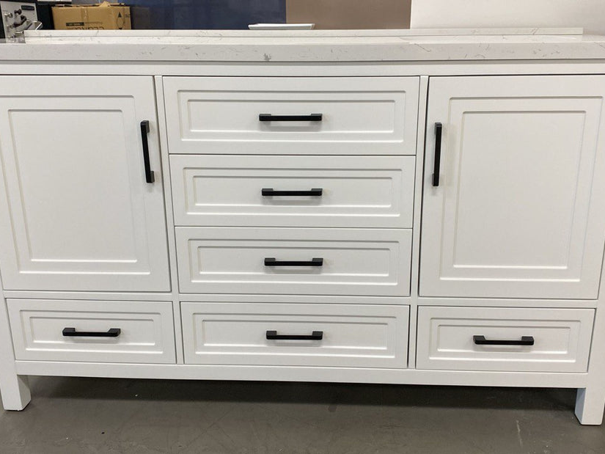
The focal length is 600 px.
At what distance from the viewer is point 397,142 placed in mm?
1366

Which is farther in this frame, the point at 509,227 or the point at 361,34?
the point at 361,34

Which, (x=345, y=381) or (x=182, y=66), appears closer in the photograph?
(x=182, y=66)

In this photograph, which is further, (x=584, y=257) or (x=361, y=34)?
(x=361, y=34)

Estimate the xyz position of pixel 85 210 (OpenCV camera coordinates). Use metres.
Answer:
(-0.53, -0.04, 1.48)

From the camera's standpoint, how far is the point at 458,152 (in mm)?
1369

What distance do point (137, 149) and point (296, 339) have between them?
2.00 ft

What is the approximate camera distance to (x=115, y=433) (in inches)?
61.8

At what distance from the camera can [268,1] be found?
9.40 feet

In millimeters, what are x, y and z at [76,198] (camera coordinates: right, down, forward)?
(-549, -69, 1470)

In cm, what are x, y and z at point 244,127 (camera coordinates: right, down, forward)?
(-13, -23, 138)

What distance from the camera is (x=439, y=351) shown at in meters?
1.54

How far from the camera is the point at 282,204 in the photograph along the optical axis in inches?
56.7

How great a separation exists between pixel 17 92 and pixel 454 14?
123cm

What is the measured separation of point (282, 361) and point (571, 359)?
0.74 meters

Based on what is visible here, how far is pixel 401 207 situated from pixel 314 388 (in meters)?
0.65

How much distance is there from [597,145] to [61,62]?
122 centimetres

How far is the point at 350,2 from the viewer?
232 centimetres

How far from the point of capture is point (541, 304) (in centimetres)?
147

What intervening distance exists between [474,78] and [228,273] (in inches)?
29.2

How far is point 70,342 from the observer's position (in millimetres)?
1596
